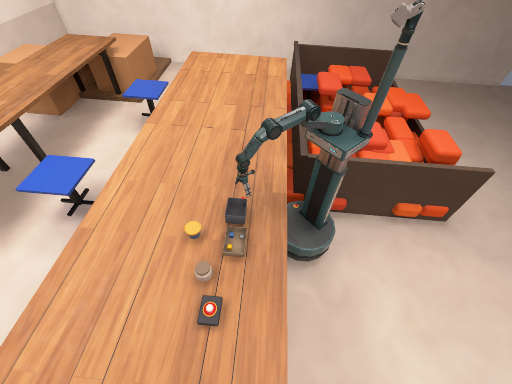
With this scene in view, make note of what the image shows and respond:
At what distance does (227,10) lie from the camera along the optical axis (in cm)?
425.6

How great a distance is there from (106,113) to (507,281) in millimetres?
4956

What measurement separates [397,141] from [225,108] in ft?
5.504

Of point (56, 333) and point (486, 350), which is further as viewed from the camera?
point (486, 350)

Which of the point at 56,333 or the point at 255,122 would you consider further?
the point at 255,122

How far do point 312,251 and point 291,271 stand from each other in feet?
0.915

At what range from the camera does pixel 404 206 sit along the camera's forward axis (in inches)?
96.53

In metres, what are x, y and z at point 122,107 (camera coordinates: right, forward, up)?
(-1.984, 3.815, 1.256)

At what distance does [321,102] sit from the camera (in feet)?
11.208

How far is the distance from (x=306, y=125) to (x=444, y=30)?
460.8 cm

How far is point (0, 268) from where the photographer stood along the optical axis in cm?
212.7

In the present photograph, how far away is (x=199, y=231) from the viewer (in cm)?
145.9

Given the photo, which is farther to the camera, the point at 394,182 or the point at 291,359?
the point at 394,182

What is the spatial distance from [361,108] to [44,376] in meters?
1.902

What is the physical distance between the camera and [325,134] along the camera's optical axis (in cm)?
143.2

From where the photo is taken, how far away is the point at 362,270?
88.23 inches

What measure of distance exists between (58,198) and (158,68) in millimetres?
2999

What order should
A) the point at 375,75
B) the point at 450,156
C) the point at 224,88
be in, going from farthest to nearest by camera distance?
1. the point at 375,75
2. the point at 224,88
3. the point at 450,156

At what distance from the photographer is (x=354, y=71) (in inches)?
137.00

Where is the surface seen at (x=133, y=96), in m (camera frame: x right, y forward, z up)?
(-1.509, 3.163, 1.177)

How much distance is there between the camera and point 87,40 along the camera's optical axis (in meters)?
3.503

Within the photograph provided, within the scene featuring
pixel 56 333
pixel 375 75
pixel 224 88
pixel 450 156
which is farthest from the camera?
pixel 375 75

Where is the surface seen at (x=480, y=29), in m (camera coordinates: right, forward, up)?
(3.652, 4.175, 2.643)
